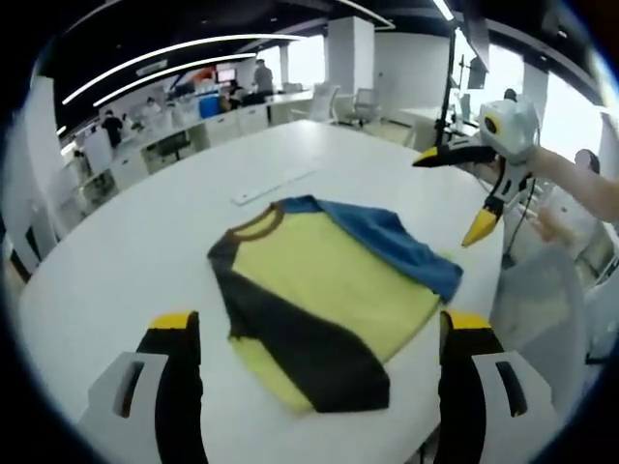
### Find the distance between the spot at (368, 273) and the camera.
Approx. 0.323 m

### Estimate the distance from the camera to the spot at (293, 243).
Approx. 0.379 m

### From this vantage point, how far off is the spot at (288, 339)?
Approx. 0.238 m

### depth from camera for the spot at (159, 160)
Approx. 2.255 m

